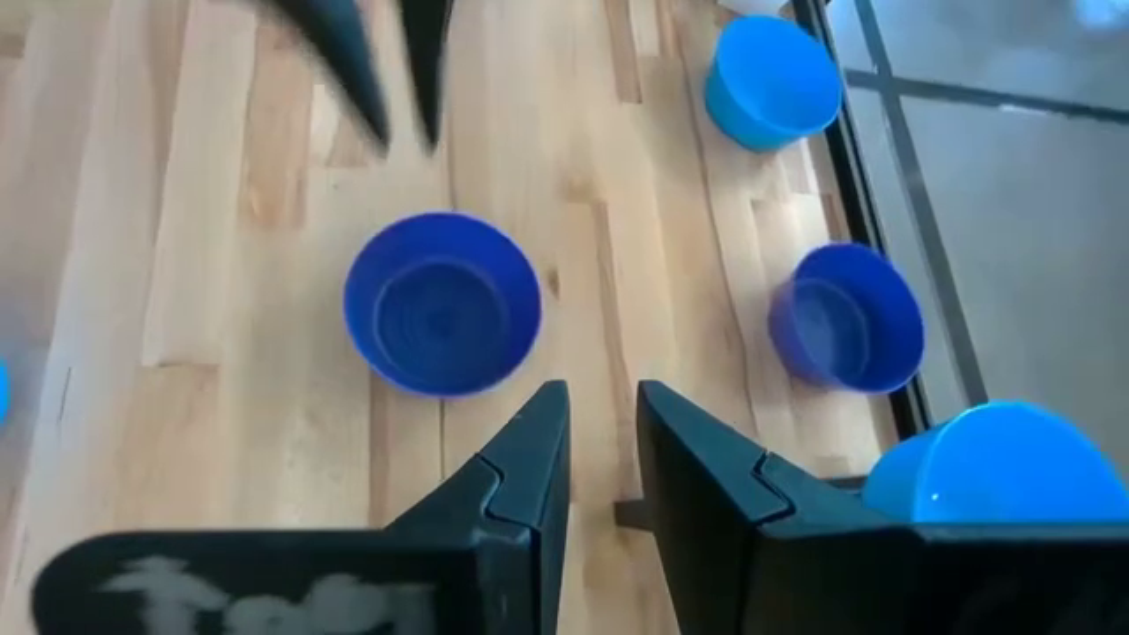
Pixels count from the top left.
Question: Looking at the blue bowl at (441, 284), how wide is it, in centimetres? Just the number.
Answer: 12.0

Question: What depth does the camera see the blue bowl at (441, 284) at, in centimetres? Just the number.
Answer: 39.8

